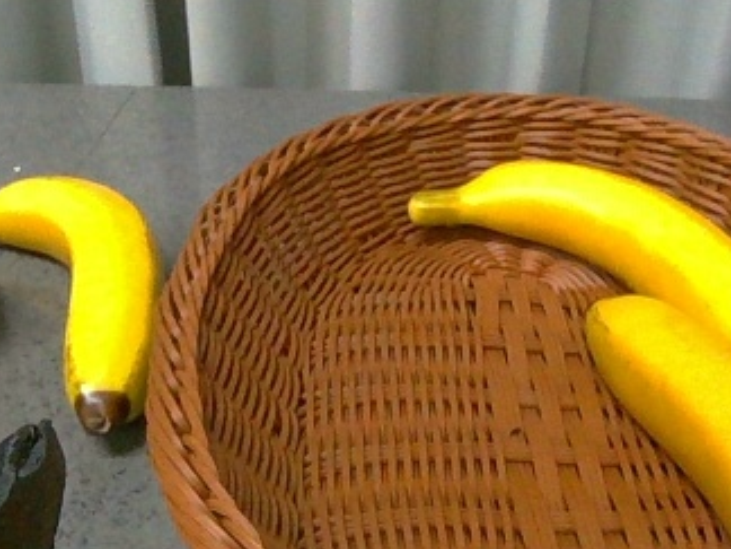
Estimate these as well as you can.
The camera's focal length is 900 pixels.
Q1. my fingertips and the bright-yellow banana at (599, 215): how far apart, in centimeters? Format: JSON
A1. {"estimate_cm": 30.9}

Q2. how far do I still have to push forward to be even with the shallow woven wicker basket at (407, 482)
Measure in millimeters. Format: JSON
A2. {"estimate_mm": 140}

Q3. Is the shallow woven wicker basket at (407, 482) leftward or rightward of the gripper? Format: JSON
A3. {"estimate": "right"}

